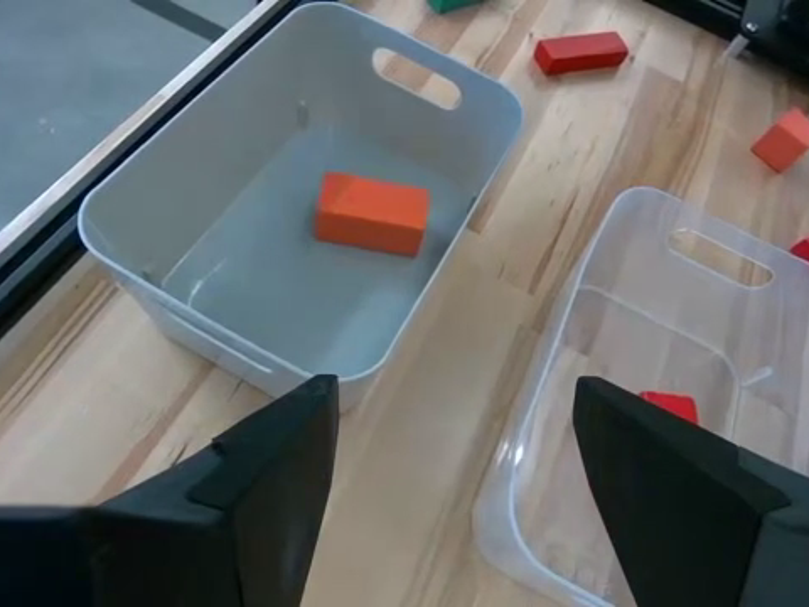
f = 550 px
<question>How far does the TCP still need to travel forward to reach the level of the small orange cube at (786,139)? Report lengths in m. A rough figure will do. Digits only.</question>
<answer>0.34</answer>
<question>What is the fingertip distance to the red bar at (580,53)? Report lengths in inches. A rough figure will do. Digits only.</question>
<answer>16</answer>
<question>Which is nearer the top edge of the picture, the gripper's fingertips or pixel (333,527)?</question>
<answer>the gripper's fingertips</answer>
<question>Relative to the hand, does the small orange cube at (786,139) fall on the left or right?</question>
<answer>right</answer>
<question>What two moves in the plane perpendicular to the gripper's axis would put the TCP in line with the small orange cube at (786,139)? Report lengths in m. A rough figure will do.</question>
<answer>0.27 to the right, then 0.04 up</answer>
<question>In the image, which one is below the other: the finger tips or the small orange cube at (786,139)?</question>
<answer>the finger tips</answer>
